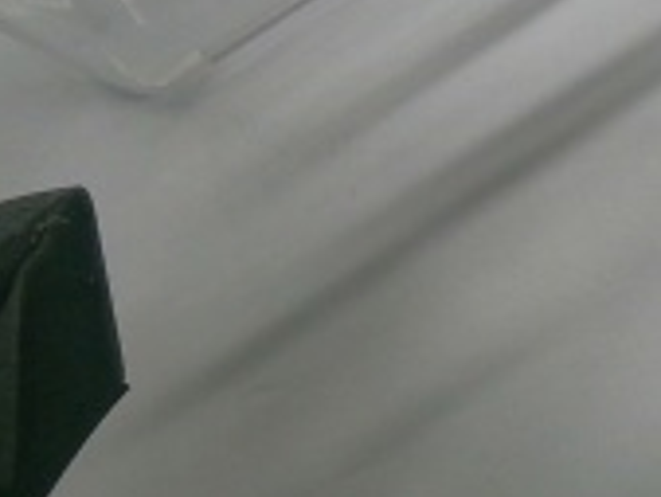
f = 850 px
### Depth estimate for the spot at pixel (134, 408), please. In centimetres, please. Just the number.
14.1

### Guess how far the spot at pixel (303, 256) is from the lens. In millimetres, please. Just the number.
139

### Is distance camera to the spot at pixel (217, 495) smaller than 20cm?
Yes

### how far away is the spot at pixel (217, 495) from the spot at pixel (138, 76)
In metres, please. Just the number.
0.067

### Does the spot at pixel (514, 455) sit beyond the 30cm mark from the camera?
No

